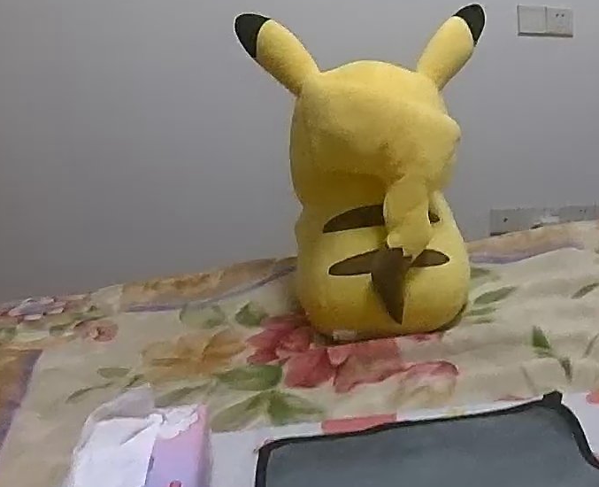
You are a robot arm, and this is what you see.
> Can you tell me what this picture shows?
A yellow Pikachu plush sits facing away on a flowery bedspread, with a pack of tissues and a dark grey, black-edged item in front of it and a plain wall behind.
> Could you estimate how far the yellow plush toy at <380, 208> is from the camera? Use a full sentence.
The camera is separated from the yellow plush toy at <380, 208> by 0.84 meters.
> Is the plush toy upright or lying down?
Upright
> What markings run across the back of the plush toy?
Two brown stripes
